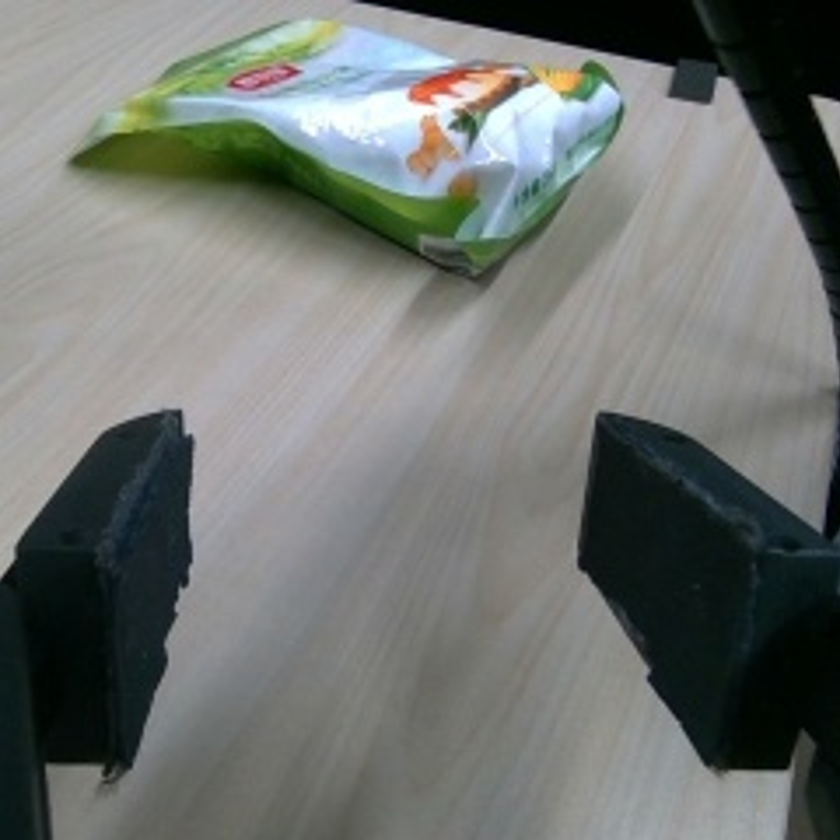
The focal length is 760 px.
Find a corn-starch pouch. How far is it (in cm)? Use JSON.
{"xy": [439, 145], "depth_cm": 25.3}
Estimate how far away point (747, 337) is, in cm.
25.3
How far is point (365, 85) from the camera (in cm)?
28.4
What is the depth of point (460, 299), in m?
0.27
